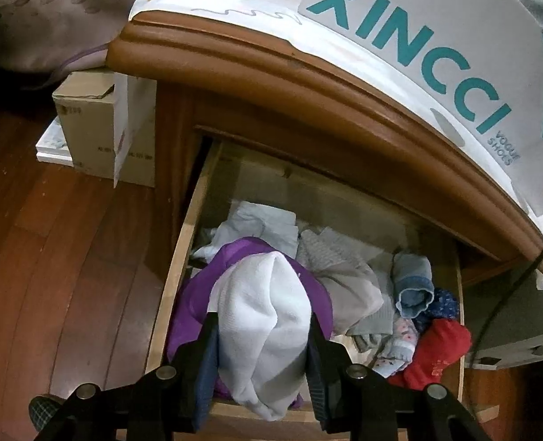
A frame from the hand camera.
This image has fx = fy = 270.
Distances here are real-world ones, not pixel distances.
the spot at (171, 230) → the spot at (467, 138) length:
313 millimetres
lens-to-spot at (171, 230) distance:
313 millimetres
the spot at (371, 54) range from camera:
156 millimetres
deeper of the spot at (191, 330) and the spot at (320, 46):
the spot at (191, 330)
